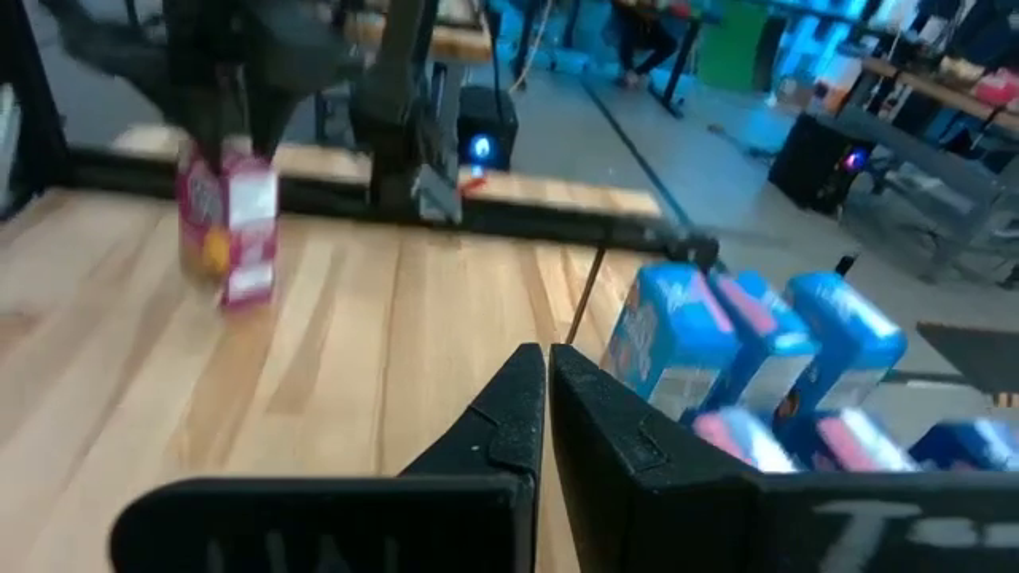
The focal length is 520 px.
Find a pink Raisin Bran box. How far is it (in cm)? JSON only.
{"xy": [228, 204], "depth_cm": 37.7}
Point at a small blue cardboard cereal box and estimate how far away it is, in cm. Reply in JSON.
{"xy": [674, 344], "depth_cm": 29.0}
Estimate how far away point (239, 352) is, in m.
0.427
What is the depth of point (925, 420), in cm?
183.1
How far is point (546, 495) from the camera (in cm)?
37.8
